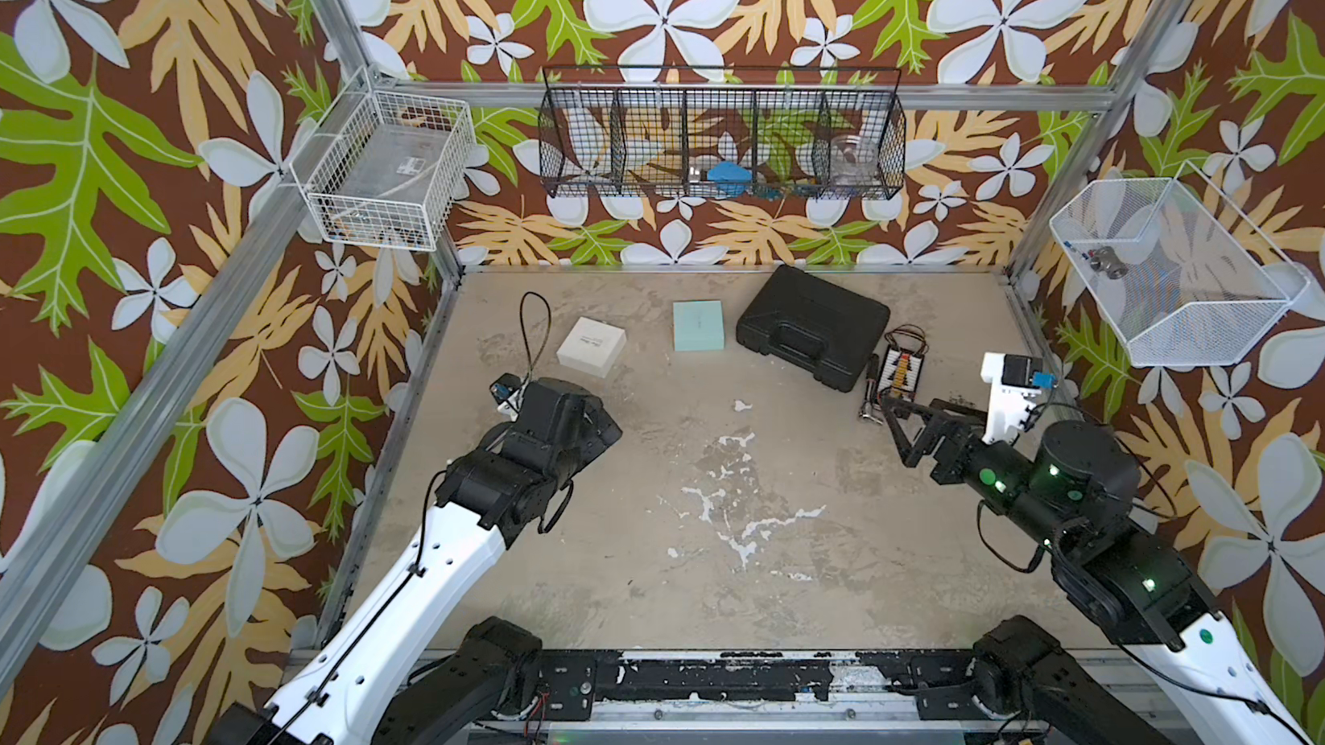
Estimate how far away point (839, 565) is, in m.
0.86
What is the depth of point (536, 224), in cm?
119.1
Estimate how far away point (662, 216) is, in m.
1.17
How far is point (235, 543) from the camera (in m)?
0.68
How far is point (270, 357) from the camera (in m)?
0.74
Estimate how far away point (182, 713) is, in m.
0.61
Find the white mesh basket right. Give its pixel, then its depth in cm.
(1187, 279), 82.1 cm
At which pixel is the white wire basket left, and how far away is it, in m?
(387, 170), 0.867 m
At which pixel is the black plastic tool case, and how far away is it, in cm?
(831, 331), 106.4 cm
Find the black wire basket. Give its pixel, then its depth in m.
(687, 131), 0.990 m
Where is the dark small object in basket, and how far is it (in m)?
(1104, 259), 0.875 m
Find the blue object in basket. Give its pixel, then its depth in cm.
(729, 179), 95.6 cm
